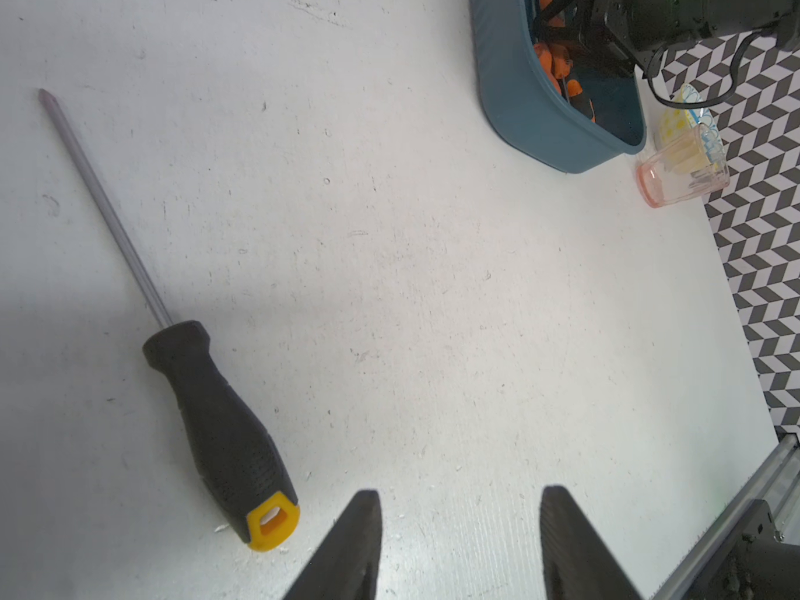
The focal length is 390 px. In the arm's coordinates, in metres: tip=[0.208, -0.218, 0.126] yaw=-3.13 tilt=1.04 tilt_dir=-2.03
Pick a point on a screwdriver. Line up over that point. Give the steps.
Screwdriver: pixel (244, 474)
Where the gripper would land: (287, 469)
Offset right in the picture ≈ -0.024 m
Offset up in the picture ≈ 0.000 m
Picture right, in the arm's axes = (cos(yaw), sin(yaw)) = (cos(-3.13), sin(-3.13)) = (-1.000, -0.012)
Picture up, in the arm's axes = (-sin(yaw), cos(yaw)) = (0.012, -1.000)
Move = offset right × picture right + offset up × picture up = -0.024 × (-1.000, -0.012) + 0.000 × (0.012, -1.000) = (0.024, 0.000) m
Target = tip + move = (0.208, -0.218) + (0.024, 0.000) = (0.232, -0.218) m
Length of the move = √(0.024² + 0.000²) = 0.024 m
Lined up before the move (within 0.02 m)? 0.024 ≥ 0.02, so no
